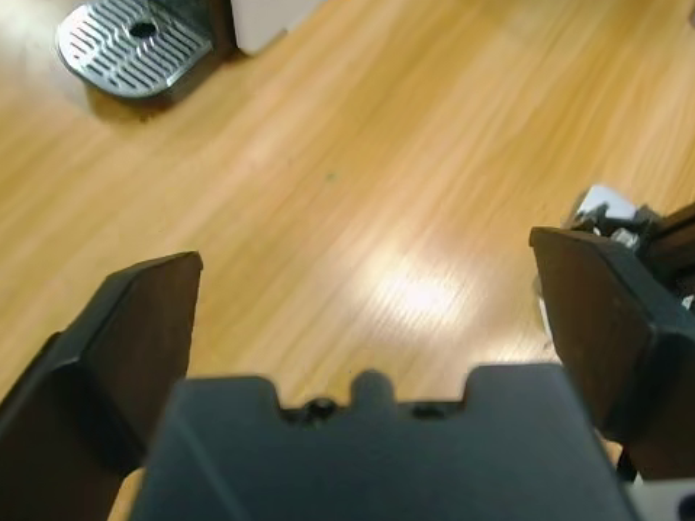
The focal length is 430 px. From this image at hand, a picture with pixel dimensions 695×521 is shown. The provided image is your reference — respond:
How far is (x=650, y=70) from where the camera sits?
41.0 centimetres

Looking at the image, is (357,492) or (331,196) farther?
(331,196)

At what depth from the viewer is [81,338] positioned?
0.254 feet

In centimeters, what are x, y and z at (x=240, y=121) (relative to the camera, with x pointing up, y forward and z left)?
(10.1, 32.4, 7.8)

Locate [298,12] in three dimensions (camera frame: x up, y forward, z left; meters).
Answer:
(0.195, 0.353, 0.039)

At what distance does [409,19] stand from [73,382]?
397 millimetres

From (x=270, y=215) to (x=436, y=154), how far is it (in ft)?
0.455

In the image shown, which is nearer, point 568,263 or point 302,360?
point 568,263

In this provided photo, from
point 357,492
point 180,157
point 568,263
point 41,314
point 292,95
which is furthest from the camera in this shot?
point 292,95

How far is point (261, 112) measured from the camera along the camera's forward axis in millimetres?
329

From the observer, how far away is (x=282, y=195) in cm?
30.9

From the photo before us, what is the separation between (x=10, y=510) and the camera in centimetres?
6.1

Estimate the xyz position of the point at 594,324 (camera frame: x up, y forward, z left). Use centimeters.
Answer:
(-1.4, 9.0, -5.3)

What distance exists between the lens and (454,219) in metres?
0.325

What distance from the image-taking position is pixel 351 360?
27.8 centimetres

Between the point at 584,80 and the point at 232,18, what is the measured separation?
0.304m

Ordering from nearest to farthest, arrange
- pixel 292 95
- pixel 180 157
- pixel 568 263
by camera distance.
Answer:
pixel 568 263, pixel 180 157, pixel 292 95

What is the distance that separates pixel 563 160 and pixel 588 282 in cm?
30.6

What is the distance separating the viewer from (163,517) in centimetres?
4.3

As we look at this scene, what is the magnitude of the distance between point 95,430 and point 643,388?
103 mm

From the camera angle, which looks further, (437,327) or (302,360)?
(437,327)

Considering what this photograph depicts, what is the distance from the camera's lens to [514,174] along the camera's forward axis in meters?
0.346

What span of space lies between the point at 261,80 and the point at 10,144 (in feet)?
0.569
